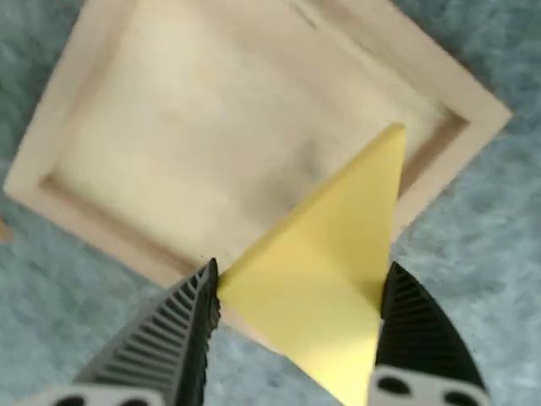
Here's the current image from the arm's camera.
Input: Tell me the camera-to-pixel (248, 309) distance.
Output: Approx. 0.107 m.
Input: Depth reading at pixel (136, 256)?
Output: Approx. 0.138 m.
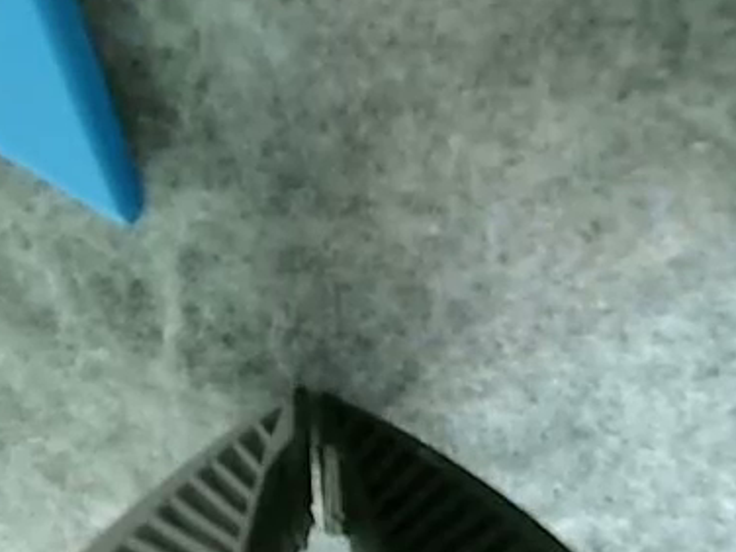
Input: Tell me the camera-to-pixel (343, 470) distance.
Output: Approx. 0.106 m.
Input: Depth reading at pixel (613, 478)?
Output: Approx. 0.116 m.
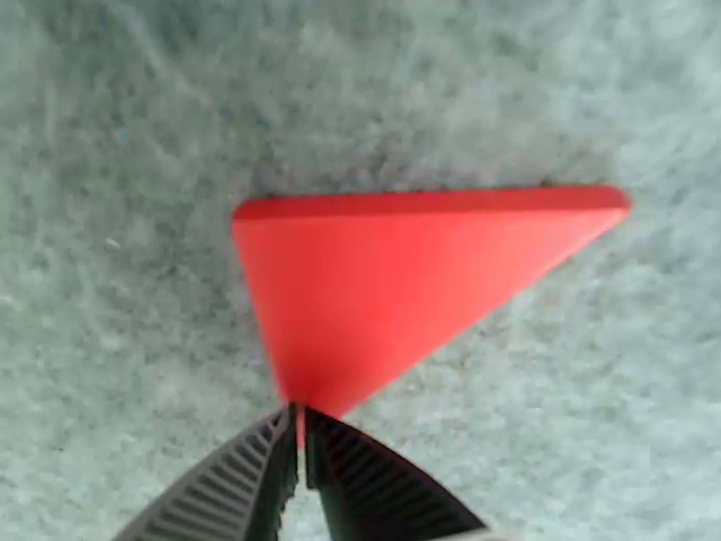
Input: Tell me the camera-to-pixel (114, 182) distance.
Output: Approx. 0.101 m.
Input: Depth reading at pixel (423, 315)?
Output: Approx. 0.104 m.
